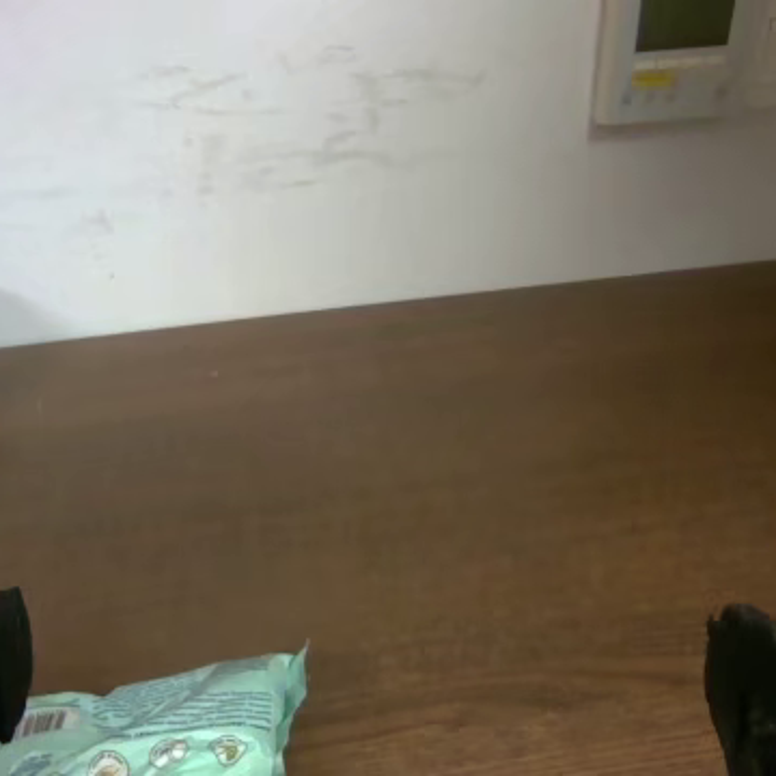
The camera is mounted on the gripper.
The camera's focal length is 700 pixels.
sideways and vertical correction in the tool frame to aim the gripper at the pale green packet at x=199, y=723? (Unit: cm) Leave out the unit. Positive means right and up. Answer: (-4.9, -12.0)
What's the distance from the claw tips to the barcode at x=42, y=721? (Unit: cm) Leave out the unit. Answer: 20.5
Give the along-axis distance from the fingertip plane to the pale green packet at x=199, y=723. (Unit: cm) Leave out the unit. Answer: 8.6
